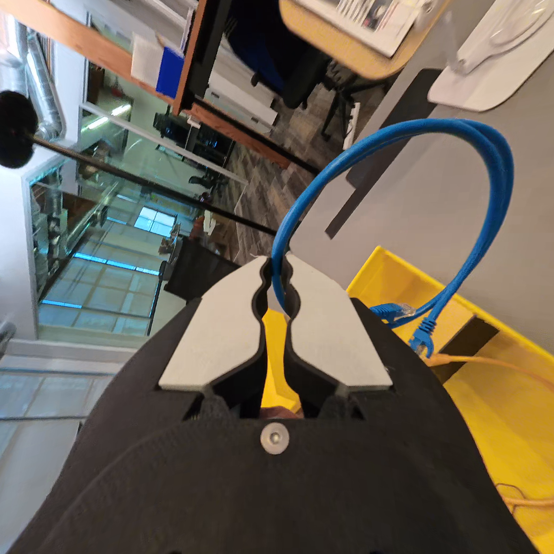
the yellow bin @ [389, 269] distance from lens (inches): 14
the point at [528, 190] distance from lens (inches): 12
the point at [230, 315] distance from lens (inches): 3
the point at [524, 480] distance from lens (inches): 9
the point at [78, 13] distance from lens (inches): 100
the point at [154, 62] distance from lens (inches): 48
